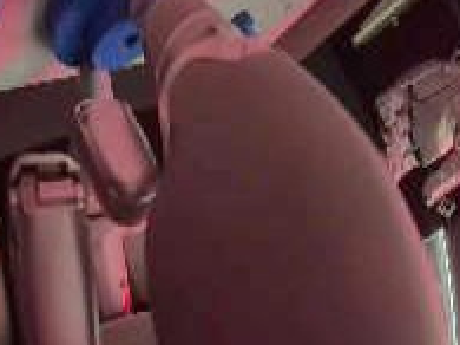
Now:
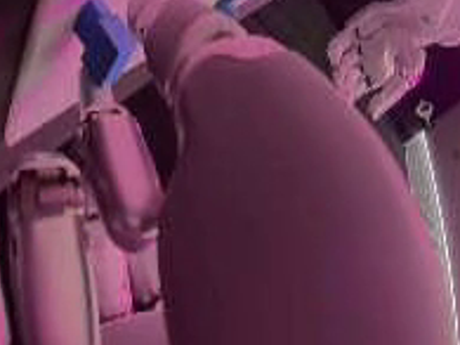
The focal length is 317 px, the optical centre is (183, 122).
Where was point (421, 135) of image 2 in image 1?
[440, 233]
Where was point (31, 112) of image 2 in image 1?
out of view
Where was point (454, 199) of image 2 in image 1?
out of view
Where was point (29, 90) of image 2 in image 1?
out of view
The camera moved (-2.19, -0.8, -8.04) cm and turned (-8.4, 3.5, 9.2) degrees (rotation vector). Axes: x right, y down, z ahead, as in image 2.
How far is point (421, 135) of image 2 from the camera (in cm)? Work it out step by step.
Match in image 1: (440, 233)
Lens distortion: too large to triangulate
Depth by eye ≈ 225.6 cm
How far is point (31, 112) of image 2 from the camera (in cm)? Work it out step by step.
Match in image 1: out of view, so can't triangulate
Depth by eye ≈ 16.7 cm
